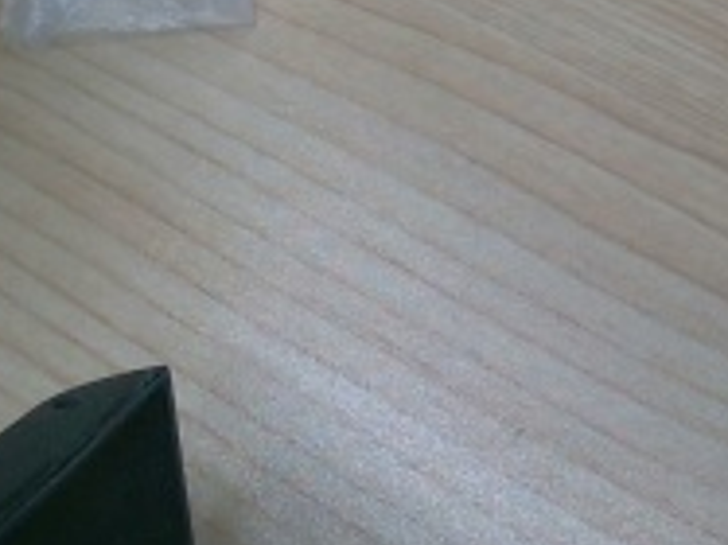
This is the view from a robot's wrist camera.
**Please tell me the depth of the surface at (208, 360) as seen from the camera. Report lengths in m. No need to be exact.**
0.11

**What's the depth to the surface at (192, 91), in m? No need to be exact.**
0.14

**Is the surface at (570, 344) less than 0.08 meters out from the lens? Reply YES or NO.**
NO

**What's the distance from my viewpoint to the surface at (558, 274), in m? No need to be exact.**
0.11

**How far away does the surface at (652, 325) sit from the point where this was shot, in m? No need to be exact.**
0.10

